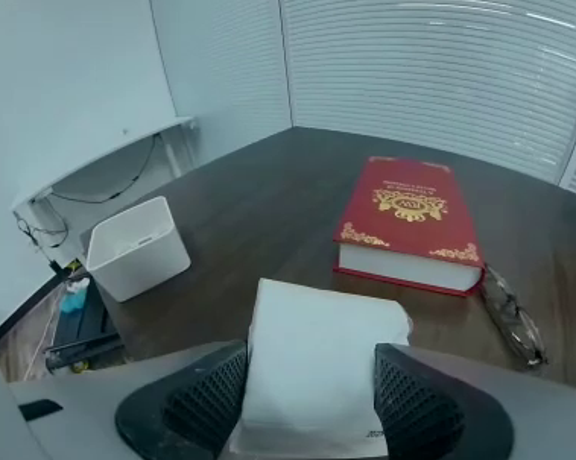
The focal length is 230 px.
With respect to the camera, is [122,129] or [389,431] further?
[122,129]

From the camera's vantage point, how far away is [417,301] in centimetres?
22.4

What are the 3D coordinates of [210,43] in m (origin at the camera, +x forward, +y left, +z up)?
(0.987, 0.424, 0.973)

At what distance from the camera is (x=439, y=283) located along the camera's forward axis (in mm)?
224

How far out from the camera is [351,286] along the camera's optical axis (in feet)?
0.84

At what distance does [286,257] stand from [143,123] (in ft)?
5.71

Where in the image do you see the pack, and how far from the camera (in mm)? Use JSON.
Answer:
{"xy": [319, 349], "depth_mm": 94}

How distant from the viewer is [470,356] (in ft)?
0.54

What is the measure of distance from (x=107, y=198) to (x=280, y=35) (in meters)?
1.54

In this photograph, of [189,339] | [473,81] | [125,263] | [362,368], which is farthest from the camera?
[473,81]

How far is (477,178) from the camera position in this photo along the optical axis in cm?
43.1

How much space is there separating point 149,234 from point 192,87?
1.33m

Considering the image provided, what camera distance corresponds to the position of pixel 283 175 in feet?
1.70

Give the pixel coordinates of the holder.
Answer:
(137, 246)

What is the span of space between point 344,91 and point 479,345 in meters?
0.85

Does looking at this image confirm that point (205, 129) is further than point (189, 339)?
Yes

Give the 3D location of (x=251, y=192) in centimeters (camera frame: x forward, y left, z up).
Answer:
(47.3, 7.6, 7.9)

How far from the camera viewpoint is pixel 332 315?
100 millimetres

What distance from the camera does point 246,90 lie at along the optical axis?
40.88 inches
